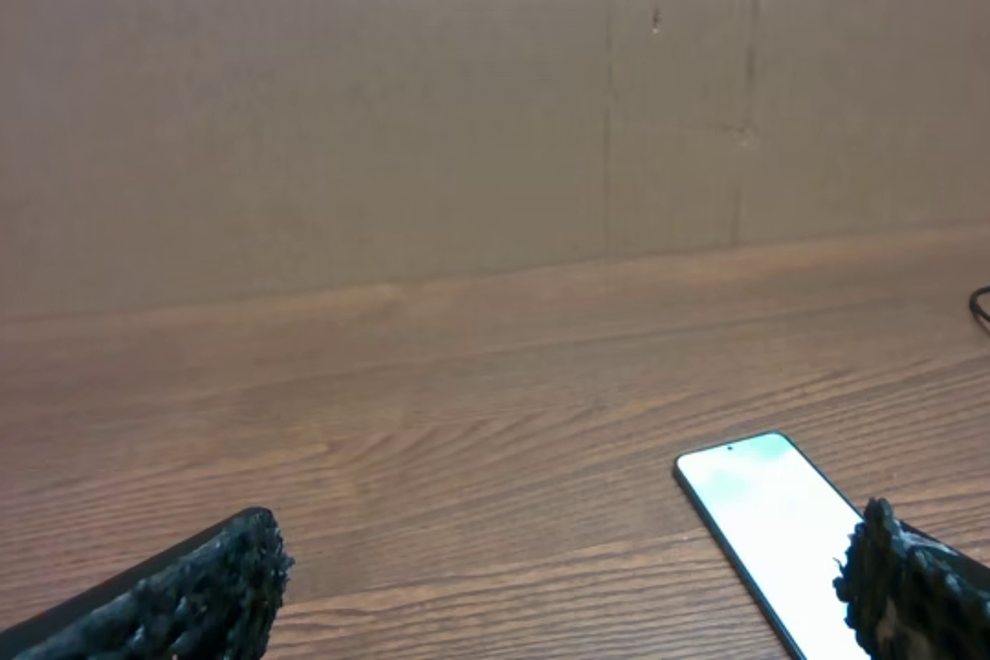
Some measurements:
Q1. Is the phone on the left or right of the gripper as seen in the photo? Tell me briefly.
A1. The phone lies to the gripper's right.

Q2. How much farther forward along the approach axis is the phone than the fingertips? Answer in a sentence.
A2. Moving straight along its axis, the tool tip reaches the level of the phone after 16.8cm.

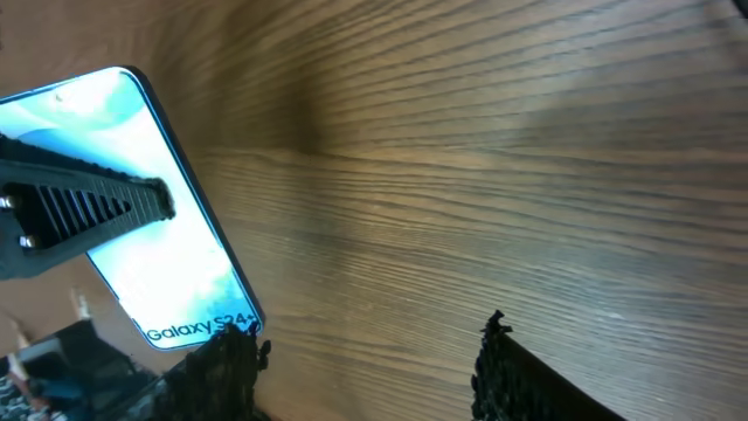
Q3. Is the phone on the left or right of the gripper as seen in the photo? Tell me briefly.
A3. The phone lies to the gripper's left.

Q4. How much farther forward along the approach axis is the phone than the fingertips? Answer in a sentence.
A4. Moving straight along its axis, the tool tip reaches the level of the phone after 9.4cm.

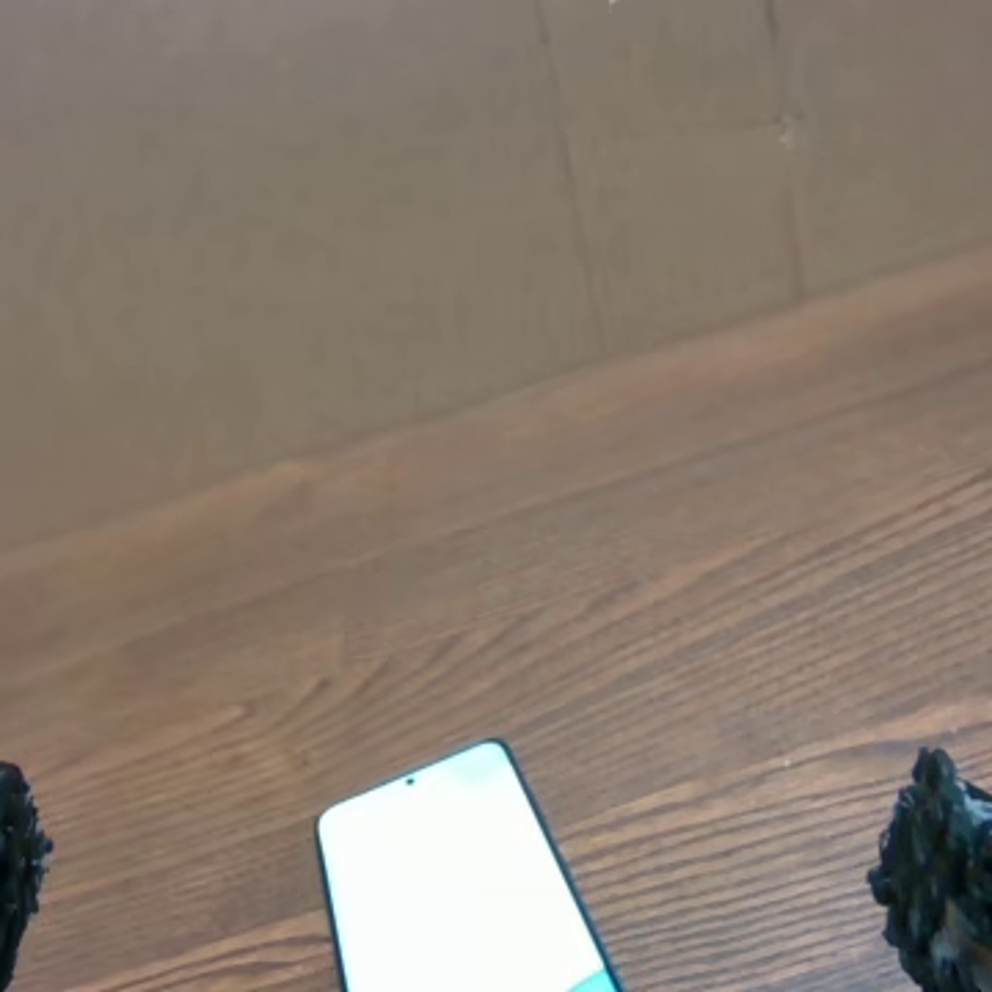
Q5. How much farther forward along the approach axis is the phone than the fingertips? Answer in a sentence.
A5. Moving straight along its axis, the tool tip reaches the level of the phone after 13.2cm.

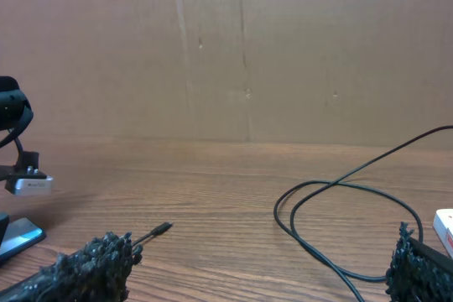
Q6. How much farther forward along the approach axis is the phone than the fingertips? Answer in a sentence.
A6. Moving straight along its axis, the tool tip reaches the level of the phone after 21.7cm.

